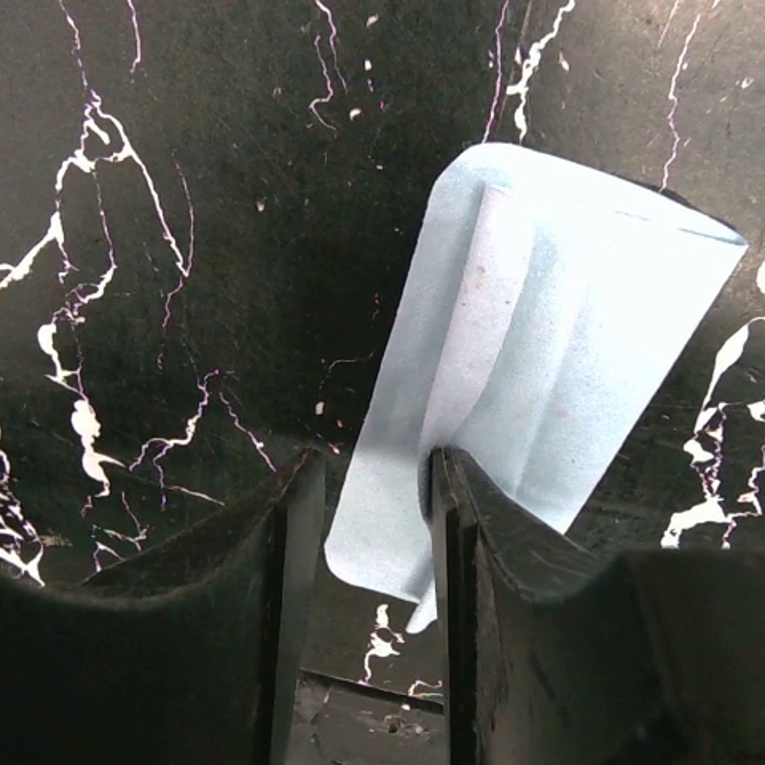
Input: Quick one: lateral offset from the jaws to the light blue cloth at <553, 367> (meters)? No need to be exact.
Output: I'd say 0.04 m right.
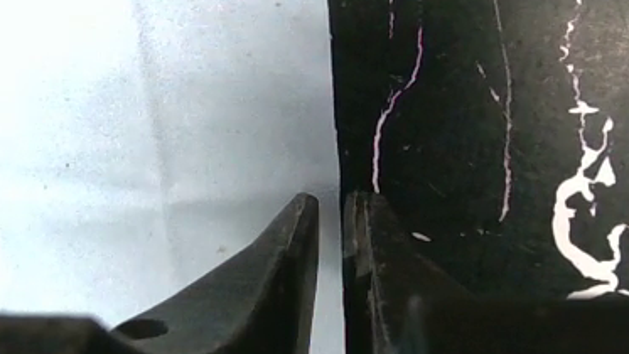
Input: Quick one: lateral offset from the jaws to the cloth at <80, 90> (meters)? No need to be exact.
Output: I'd say 0.06 m left.
